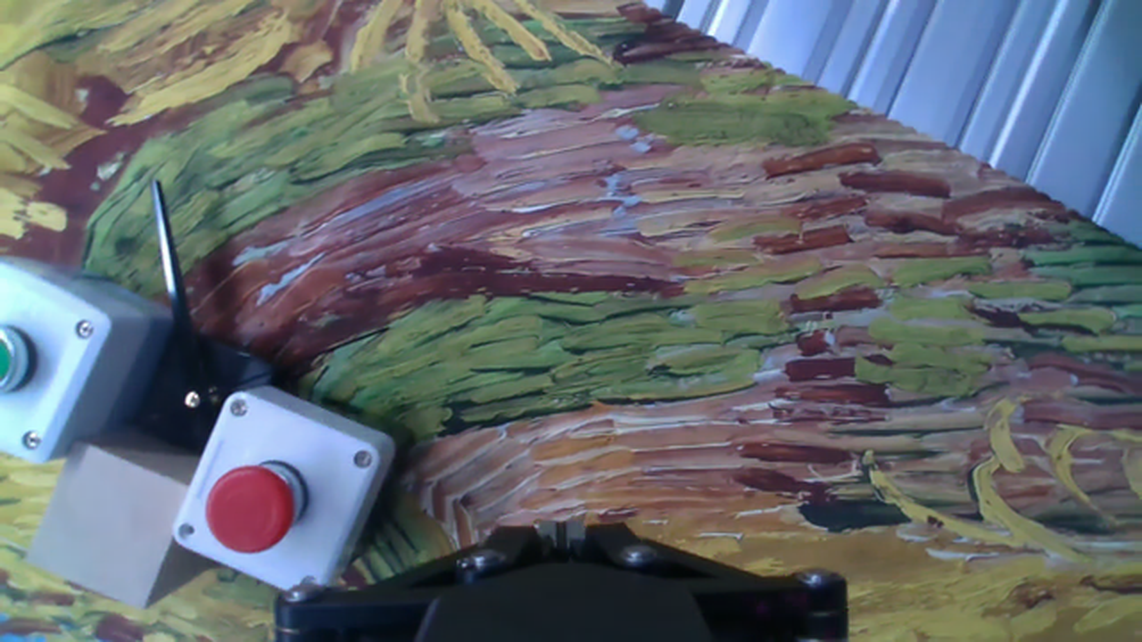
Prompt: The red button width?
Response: Around 3.4 cm.

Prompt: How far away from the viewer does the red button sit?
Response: Around 31.9 cm.

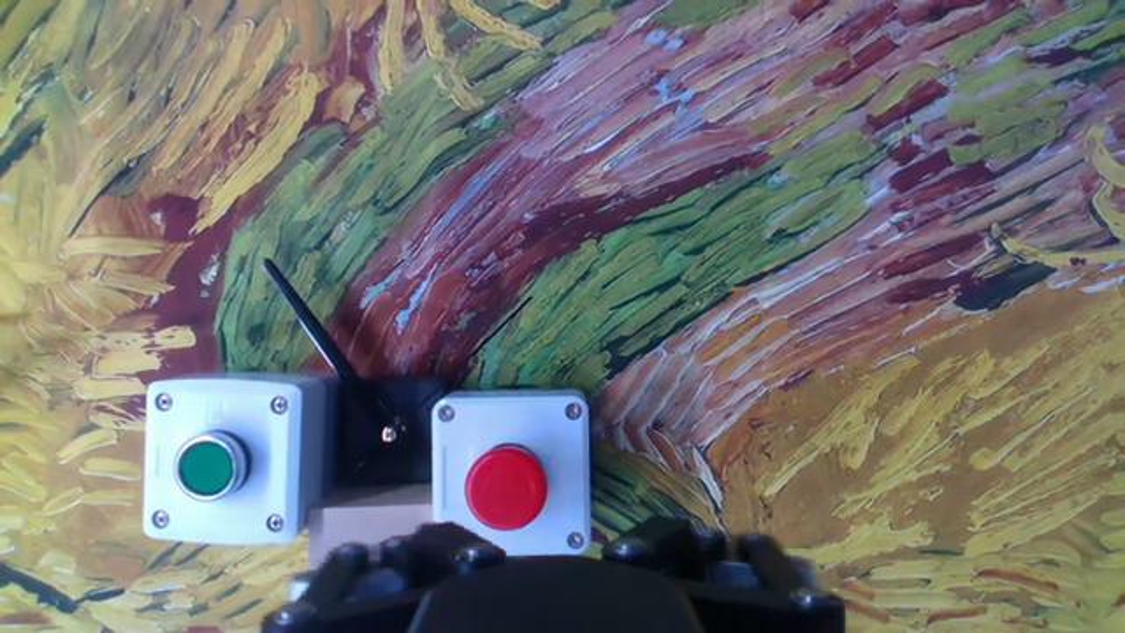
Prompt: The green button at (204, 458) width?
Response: Around 2.2 cm.

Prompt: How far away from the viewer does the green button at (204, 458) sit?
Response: Around 34.5 cm.

